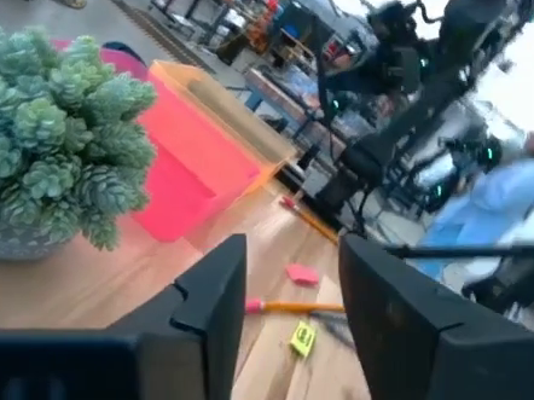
- A point one quarter of the way from the plant located at [17, 126] toward the pink-tipped orange pencil located at [256, 307] lies on which side of the plant located at [17, 126], left or right?
A. left B. right
- B
- In the camera's view, should the gripper head left or right to get from the pink-tipped orange pencil located at [256, 307] to the plant located at [17, 126]?
A. left B. right
- A
- In the OpenGL convention, where the camera looks down the negative z axis, which object has a z value nearer to zero, the pink-tipped orange pencil located at [256, 307] or the plant located at [17, 126]?
A. the plant B. the pink-tipped orange pencil
- A
